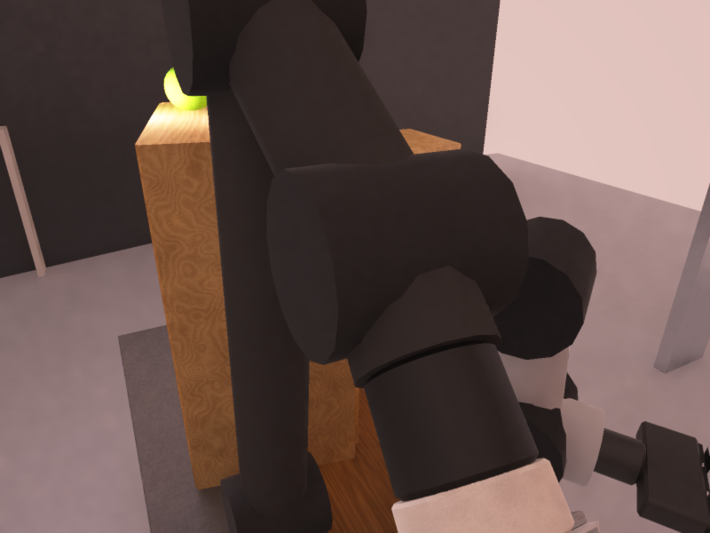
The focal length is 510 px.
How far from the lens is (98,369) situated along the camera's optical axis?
7.874ft

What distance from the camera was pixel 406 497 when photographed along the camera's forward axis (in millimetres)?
232

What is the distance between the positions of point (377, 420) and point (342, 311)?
0.199ft

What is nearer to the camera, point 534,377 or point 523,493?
point 523,493

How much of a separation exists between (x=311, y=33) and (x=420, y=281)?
0.168 metres

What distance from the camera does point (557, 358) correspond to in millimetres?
455

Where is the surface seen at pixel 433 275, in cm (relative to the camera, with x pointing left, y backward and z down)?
(-3.9, -24.9, 0.5)

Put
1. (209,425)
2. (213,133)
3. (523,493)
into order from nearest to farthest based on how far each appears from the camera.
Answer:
(523,493), (213,133), (209,425)

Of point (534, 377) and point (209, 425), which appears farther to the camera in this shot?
point (209, 425)

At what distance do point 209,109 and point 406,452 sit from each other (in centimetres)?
27.9

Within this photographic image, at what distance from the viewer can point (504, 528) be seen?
0.670ft

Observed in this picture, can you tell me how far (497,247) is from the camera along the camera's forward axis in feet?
0.875

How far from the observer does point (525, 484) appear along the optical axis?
0.701 feet

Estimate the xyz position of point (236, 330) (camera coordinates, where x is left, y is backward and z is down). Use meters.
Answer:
(0.109, -0.466, 0.058)

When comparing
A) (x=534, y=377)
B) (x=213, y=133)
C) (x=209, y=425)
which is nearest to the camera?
(x=213, y=133)

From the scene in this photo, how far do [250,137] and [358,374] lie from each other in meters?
0.198

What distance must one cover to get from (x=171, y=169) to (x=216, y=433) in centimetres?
41.1

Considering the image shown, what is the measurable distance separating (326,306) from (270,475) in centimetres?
39.0

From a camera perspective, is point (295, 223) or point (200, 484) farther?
point (200, 484)

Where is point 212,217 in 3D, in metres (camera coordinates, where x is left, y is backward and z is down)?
(0.180, -0.638, -0.062)

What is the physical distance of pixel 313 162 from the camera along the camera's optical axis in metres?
0.279

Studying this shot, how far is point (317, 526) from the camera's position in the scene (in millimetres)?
629

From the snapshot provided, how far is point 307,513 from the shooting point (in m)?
0.620
